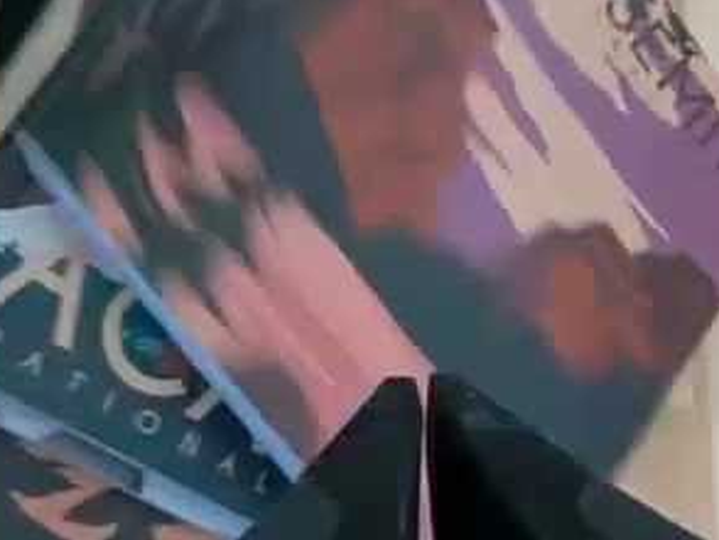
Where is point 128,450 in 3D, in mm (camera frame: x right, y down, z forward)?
(-50, 39, 172)

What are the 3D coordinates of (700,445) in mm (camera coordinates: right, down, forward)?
(123, 63, 287)

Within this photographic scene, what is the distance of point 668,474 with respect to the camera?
27.6cm

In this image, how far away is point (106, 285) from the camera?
0.572 ft

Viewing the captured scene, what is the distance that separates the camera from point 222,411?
0.594ft

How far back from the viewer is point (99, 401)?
17.1 cm

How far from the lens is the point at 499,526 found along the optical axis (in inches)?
2.87

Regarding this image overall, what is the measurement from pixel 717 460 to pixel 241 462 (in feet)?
0.628

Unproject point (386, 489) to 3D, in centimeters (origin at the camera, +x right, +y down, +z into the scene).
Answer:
(0.2, 1.9, 7.1)

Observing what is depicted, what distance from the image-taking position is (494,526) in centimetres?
7.5

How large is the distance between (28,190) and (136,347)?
41 millimetres

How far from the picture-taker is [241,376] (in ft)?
0.570

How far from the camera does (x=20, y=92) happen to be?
20.0cm

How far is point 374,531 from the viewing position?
0.063 meters
